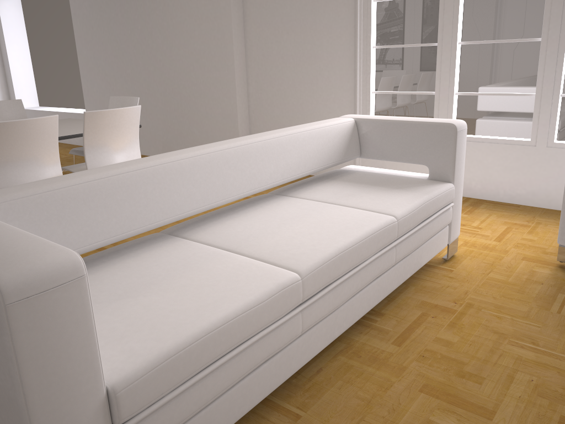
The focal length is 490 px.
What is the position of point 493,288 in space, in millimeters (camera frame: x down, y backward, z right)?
(469, -2645, 1141)

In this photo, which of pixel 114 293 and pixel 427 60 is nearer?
pixel 114 293

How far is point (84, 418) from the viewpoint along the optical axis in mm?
1111

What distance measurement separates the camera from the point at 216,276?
168cm

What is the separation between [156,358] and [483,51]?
12.2 feet

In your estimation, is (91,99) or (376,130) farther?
(91,99)

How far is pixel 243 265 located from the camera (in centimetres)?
177

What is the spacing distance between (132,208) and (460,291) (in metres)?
1.77

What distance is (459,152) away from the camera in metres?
2.82

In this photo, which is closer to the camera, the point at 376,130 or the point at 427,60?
the point at 376,130

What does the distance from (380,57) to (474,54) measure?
0.85 metres

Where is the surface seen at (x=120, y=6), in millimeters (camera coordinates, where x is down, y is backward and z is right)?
(-2537, -6373, -2110)

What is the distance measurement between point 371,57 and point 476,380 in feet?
11.0

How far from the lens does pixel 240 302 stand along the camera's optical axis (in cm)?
151

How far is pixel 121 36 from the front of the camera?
652cm

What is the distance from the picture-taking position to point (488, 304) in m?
2.48

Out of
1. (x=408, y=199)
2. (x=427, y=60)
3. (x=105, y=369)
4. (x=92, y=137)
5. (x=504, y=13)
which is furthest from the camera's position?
(x=427, y=60)

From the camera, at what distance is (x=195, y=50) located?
5.72 meters

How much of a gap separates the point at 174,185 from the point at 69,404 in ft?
3.52

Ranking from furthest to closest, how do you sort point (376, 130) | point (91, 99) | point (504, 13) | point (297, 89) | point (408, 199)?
1. point (91, 99)
2. point (297, 89)
3. point (504, 13)
4. point (376, 130)
5. point (408, 199)

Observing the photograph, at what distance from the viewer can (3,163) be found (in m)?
3.10

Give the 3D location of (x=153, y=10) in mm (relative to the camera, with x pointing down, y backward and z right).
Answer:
(-2347, -5998, -1586)

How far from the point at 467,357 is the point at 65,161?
5.99 m
